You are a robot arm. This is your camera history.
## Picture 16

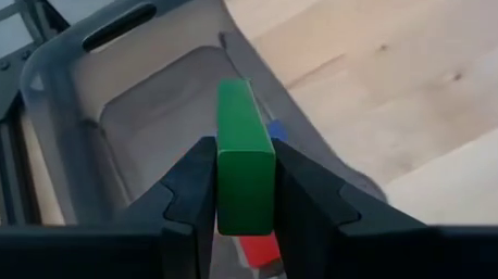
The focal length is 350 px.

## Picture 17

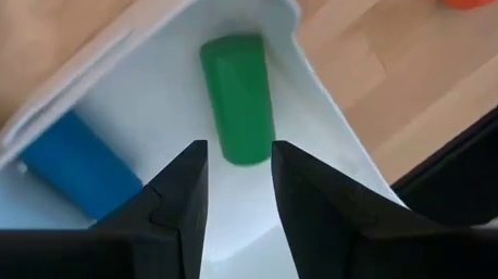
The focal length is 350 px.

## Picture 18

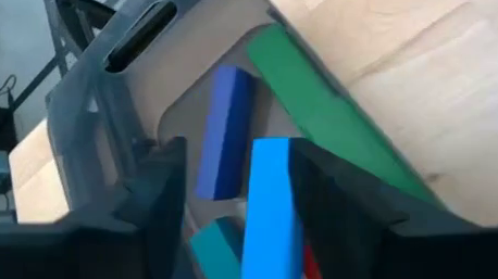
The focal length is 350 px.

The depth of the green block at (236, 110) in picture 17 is 16.9 cm.
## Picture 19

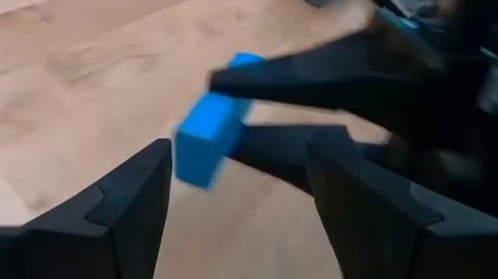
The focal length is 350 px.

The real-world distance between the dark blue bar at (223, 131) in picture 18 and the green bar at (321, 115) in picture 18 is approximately 5.4 cm.
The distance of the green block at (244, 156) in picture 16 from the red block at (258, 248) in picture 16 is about 14.4 cm.
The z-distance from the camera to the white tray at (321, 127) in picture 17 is 22.3 cm.
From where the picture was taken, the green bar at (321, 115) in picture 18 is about 16.7 cm away.
